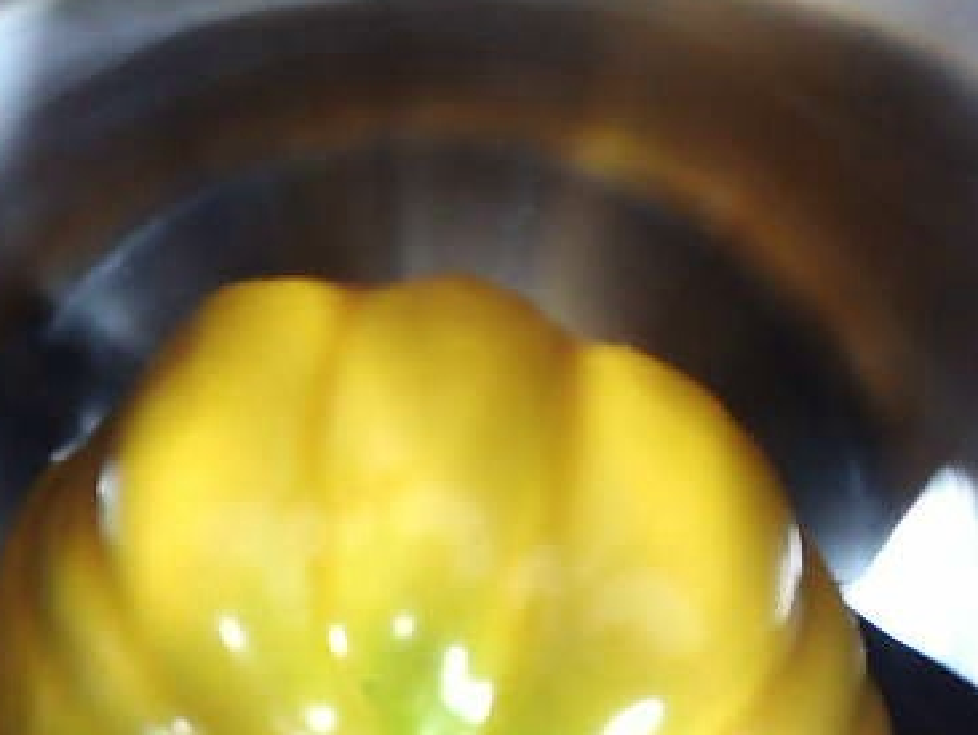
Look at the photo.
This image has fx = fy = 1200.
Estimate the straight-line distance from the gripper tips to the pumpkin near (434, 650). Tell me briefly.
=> Right now, the pumpkin near (434, 650) is 5.1 centimeters from the gripper tips.
